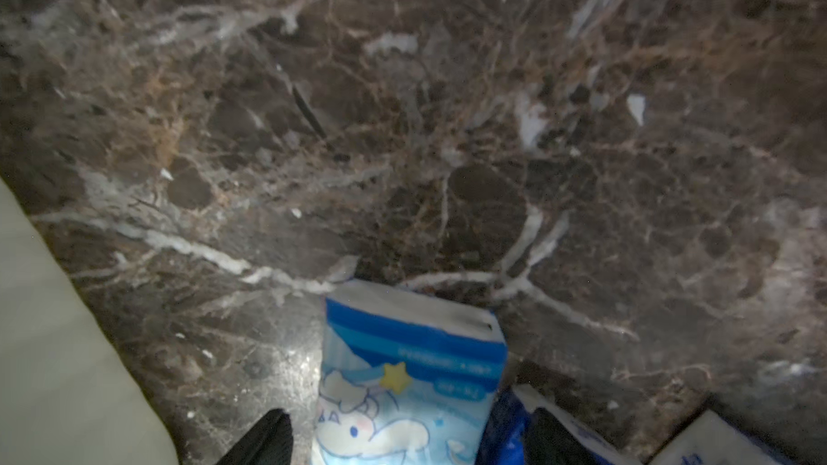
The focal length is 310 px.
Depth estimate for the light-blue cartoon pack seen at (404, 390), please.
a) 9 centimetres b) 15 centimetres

a

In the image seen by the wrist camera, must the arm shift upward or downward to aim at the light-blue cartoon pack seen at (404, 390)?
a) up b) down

a

